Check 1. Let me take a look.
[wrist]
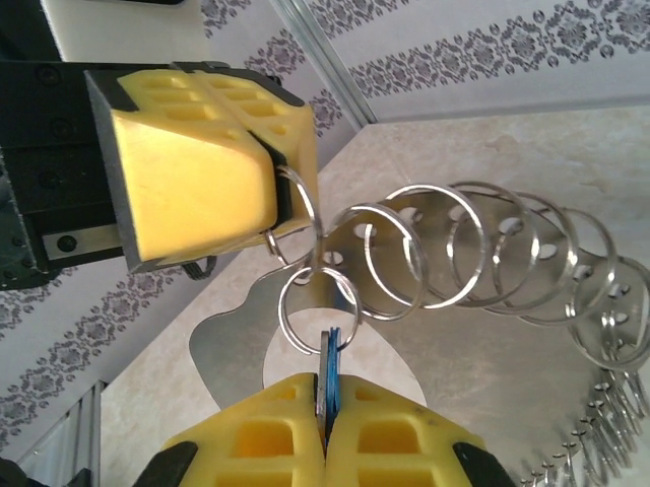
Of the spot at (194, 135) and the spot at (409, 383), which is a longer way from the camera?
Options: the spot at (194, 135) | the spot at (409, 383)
the spot at (409, 383)
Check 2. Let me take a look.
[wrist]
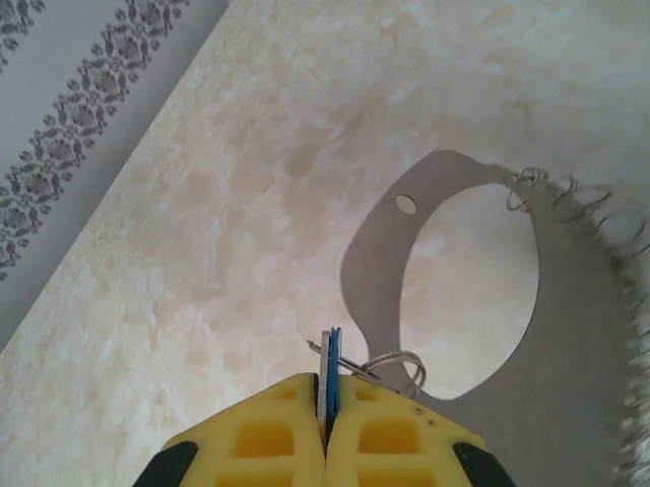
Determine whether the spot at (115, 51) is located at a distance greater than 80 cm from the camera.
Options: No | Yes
No
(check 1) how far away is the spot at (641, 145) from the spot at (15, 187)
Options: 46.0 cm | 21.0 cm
46.0 cm
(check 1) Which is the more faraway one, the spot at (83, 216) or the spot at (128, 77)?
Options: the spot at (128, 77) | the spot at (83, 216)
the spot at (83, 216)
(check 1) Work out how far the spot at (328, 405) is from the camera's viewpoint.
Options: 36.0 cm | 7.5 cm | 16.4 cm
7.5 cm
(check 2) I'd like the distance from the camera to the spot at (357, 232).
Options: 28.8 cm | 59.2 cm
28.8 cm
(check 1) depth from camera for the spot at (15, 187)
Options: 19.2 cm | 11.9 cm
11.9 cm
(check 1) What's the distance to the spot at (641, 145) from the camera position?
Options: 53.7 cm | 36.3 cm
36.3 cm
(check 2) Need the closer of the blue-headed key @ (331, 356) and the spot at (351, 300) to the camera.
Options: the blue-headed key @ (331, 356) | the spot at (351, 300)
the blue-headed key @ (331, 356)
